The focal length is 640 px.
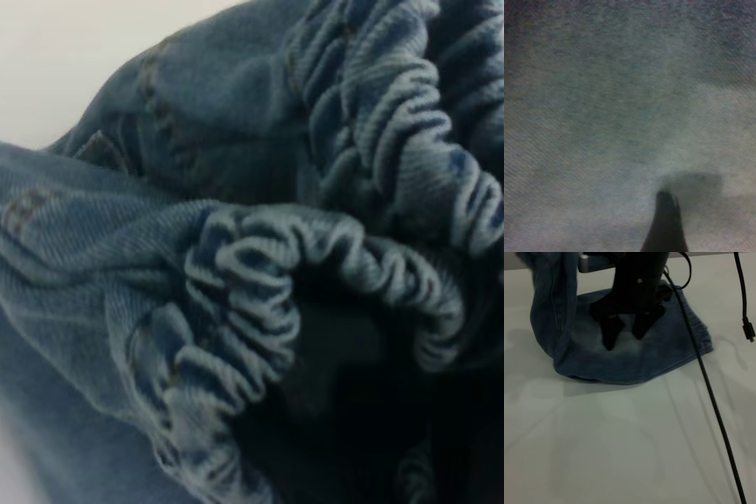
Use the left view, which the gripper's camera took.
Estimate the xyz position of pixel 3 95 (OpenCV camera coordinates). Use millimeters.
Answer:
(-133, -84, 355)

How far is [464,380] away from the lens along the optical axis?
11.2 centimetres

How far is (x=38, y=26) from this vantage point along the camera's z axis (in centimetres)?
37.6

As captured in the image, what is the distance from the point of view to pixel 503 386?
10.7 centimetres

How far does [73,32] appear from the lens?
385 mm

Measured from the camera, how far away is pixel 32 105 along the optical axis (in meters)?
0.360

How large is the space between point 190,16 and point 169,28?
0.020 meters

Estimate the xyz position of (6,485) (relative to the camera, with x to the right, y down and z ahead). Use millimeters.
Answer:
(-112, 107, 300)

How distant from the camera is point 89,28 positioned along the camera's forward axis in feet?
1.282

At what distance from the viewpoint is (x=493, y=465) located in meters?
0.087

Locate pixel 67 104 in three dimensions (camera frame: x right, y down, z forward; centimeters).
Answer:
(-10.3, -8.3, 36.9)

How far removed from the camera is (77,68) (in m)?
0.379

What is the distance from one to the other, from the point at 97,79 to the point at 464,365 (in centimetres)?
32.1

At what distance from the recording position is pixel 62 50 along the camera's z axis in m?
0.378
